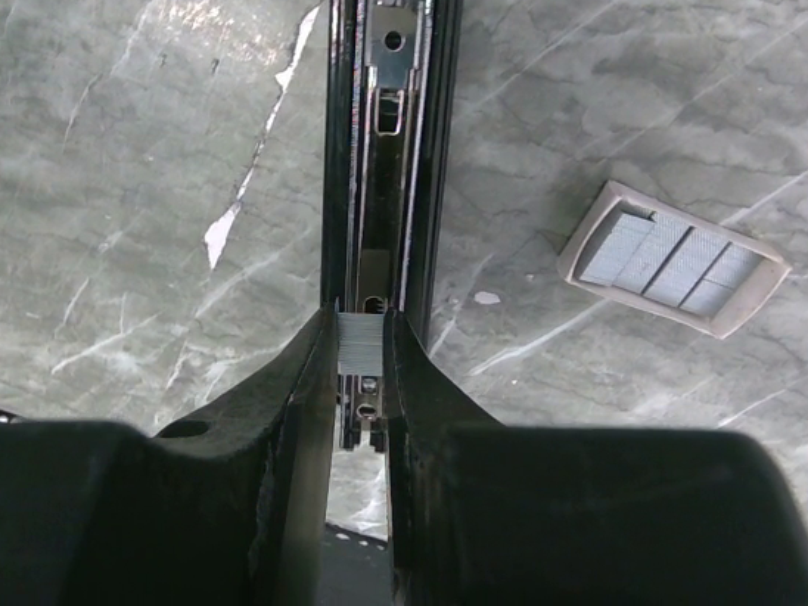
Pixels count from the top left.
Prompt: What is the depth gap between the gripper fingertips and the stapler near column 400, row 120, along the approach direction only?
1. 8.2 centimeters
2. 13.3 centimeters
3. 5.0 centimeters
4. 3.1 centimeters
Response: 4

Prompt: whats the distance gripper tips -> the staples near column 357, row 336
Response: 0.4 centimeters

